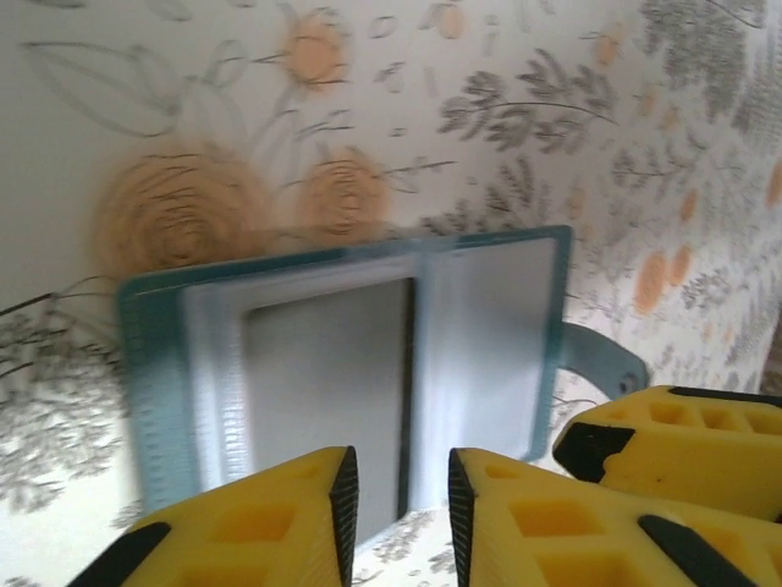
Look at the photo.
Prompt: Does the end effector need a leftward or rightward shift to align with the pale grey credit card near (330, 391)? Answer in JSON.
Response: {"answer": "left"}

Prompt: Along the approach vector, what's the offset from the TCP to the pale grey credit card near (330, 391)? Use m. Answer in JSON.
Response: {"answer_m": 0.037}

